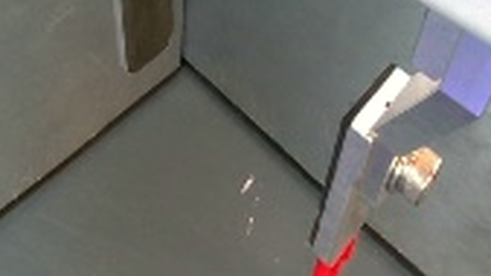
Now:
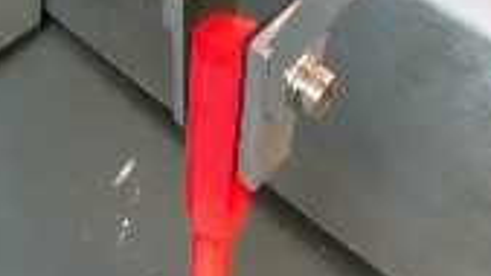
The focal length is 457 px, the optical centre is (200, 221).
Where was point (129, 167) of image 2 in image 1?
[250, 181]
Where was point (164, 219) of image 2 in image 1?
[275, 219]
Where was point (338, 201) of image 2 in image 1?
[392, 220]
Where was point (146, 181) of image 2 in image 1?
[262, 192]
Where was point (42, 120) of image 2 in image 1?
[188, 142]
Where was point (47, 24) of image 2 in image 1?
[183, 67]
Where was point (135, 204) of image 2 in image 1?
[256, 208]
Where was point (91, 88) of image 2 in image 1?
[219, 120]
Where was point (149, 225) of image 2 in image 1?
[266, 223]
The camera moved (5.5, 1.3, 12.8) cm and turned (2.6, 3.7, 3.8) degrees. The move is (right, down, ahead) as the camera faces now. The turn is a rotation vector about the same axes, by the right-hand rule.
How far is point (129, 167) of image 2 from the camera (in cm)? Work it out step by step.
Match in image 1: (250, 181)
Lens distortion: small, but non-square pixels can throw off triangulation
Estimated depth ≈ 25.1 cm
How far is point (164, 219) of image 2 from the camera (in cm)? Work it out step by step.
Match in image 1: (275, 219)
Lens distortion: small
Corrected for the turn = (275, 219) rotated by (-2.6, -3.7, -3.8) degrees = (245, 236)
Shift in x = 245 - 164 = 81 px
Pixels from centre = 245 - 200 = 45 px
Depth = (focal length × move right - pixels from centre × move ahead) / shift = (457 × 5.5 - 45 × 12.8) / 81 = (2513.5 - 576) / 81 = 1937.5 / 81 = 23.9 cm
